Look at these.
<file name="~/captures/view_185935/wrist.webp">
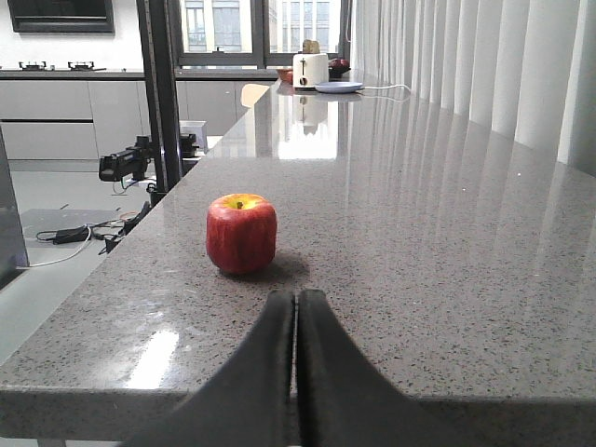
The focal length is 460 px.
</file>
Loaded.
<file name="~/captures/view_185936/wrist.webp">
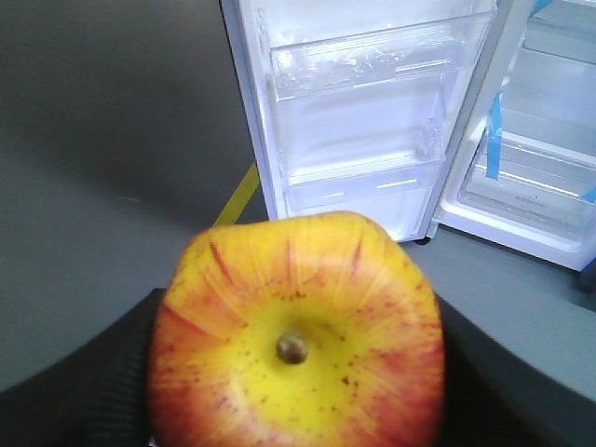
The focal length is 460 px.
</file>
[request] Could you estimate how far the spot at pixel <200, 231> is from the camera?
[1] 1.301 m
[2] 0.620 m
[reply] [1]
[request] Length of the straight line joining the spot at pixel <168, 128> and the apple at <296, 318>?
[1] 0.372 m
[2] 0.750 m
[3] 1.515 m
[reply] [3]
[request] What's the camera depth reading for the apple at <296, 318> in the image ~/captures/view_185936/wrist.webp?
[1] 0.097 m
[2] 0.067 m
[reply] [1]
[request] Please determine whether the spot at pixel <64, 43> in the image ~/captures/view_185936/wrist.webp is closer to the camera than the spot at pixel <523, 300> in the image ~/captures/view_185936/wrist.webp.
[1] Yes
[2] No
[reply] [2]
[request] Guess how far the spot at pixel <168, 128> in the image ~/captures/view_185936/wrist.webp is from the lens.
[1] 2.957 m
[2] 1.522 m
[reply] [2]
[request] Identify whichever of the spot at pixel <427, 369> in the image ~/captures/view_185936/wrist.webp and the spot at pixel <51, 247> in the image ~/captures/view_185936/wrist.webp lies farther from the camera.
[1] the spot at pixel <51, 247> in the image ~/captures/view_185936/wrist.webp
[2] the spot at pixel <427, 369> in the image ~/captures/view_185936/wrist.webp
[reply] [1]
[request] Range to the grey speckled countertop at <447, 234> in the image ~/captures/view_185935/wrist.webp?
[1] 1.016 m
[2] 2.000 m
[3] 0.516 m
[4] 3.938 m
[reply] [3]
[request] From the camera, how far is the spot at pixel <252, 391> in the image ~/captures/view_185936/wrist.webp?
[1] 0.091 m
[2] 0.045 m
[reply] [1]
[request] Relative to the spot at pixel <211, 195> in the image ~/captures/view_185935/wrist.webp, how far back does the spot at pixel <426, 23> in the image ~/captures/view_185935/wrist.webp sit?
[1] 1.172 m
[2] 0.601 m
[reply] [1]
